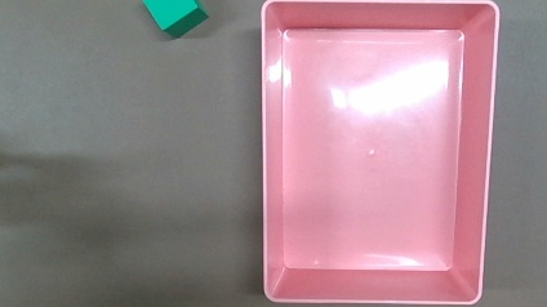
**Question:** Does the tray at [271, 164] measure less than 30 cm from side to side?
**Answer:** yes

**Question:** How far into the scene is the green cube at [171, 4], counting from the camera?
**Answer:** 55.1 cm

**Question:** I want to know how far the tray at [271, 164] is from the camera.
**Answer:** 55.8 cm

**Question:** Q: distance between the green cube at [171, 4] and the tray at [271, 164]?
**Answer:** 21.0 cm

